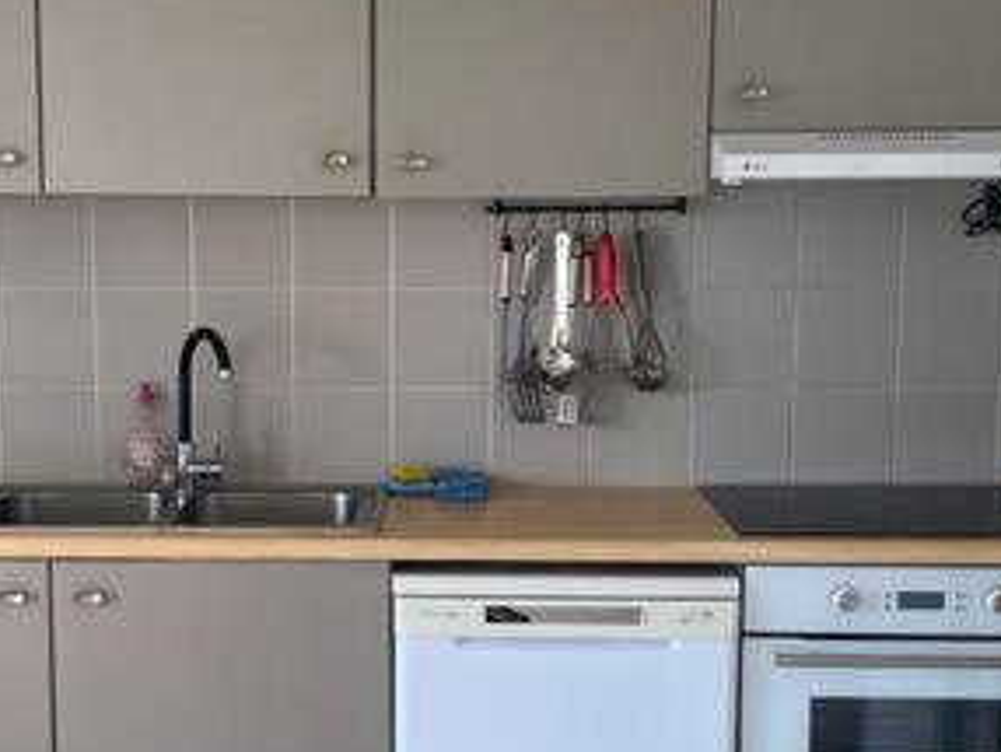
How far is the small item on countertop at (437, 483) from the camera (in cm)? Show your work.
Endpoints: (382, 482), (491, 487)
True span ≈ 20.9 cm
Span in pixels = √((491 − 382)² + (487 − 482)²) = 109 px
Focal length ≈ 1820 px
Depth = focal length × true span ÷ span in pixels = 1820 × 20.9 ÷ 109 = 349.0 cm
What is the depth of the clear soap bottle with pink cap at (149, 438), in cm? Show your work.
Endpoints: (154, 380), (147, 485)
True span ≈ 20.5 cm
Span in pixels = √((154 − 147)² + (485 − 380)²) = 105 px
Depth = focal length × true span ÷ span in pixels = 1820 × 20.5 ÷ 105 = 355.3 cm
